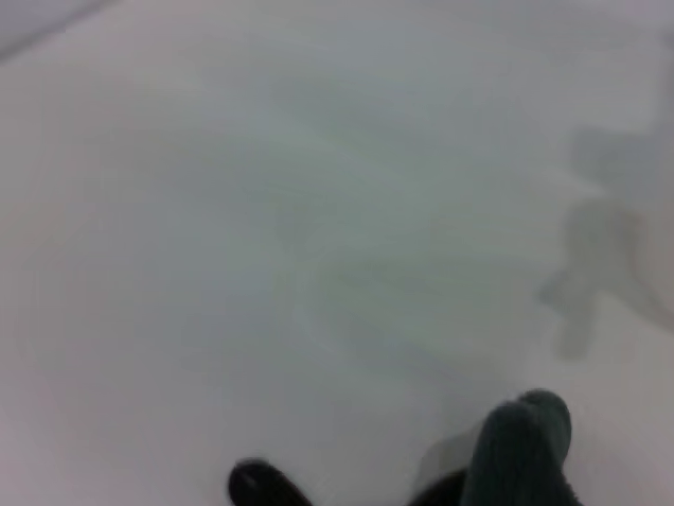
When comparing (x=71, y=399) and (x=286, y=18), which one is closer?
(x=71, y=399)

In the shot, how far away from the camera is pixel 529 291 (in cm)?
29.5

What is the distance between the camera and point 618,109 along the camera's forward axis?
0.395 metres

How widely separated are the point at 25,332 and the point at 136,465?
0.075m

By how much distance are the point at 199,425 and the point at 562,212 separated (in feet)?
0.680

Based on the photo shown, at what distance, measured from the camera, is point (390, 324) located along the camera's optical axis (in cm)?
27.6

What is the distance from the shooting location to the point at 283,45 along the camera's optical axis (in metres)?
0.411

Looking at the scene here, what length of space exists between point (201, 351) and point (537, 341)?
0.141 meters

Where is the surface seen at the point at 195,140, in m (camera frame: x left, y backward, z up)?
(0.075, -0.343, 0.060)

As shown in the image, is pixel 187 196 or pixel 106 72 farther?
pixel 106 72

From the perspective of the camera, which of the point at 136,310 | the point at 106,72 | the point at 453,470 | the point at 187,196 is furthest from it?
the point at 106,72

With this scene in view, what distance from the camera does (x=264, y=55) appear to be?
0.401m

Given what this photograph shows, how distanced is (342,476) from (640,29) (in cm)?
39.4

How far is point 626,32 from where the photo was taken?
45.8 cm

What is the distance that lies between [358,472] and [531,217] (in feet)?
0.532

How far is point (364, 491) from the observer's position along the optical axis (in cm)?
22.8

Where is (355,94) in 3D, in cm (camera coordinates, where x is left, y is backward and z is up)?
(-1.1, -38.3, 9.3)

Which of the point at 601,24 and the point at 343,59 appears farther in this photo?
the point at 601,24

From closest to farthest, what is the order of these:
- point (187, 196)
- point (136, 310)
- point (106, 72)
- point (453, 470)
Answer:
1. point (453, 470)
2. point (136, 310)
3. point (187, 196)
4. point (106, 72)

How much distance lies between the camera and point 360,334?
0.271m

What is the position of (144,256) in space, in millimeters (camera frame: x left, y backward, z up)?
(86, -289, -1)

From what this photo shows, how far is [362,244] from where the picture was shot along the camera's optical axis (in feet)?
1.001

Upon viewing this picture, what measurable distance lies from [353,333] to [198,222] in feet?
0.306
